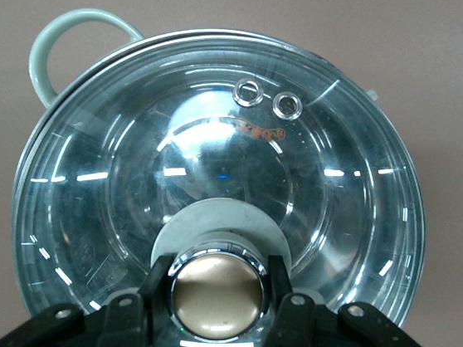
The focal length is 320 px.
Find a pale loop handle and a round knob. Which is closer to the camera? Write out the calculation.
Pale loop handle: pixel (43, 46), depth ≈ 18.5 cm
Round knob: pixel (218, 295), depth ≈ 13.1 cm
Depths: 13.1 < 18.5
Closer: round knob
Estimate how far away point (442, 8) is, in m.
0.315
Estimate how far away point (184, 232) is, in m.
0.155
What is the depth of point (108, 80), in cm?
17.8
